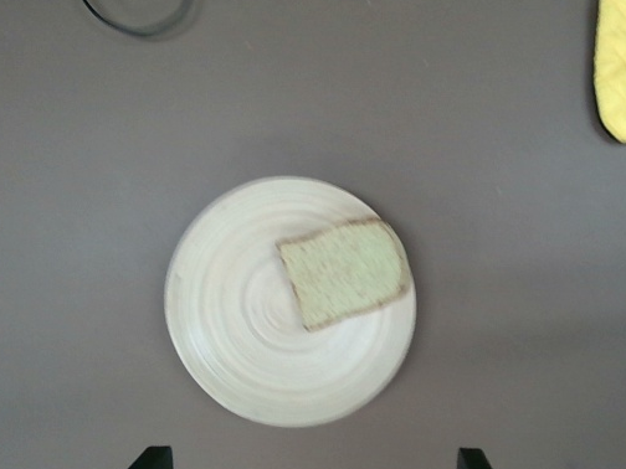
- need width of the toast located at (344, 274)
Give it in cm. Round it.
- 14cm
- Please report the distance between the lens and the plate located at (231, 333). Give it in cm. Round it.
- 62cm
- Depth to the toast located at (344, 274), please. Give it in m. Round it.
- 0.57m
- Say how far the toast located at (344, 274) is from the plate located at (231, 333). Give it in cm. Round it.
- 17cm
